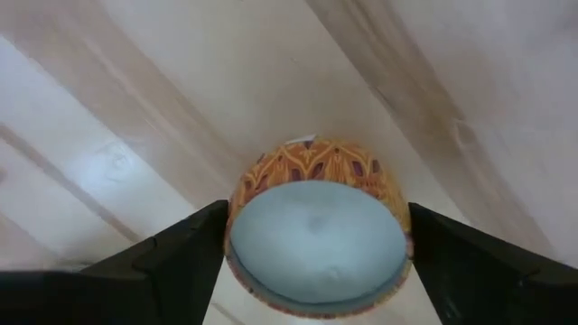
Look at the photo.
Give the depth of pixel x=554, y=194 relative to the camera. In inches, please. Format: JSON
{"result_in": 4.3}
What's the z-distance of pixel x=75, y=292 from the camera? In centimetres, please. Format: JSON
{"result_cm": 4.0}
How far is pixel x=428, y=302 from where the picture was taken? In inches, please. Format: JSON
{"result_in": 5.7}
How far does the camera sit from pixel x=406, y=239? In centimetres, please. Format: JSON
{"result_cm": 8.4}
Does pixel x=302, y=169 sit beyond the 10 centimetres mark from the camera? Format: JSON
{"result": false}
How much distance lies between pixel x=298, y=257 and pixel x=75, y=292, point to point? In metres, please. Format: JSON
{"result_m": 0.060}
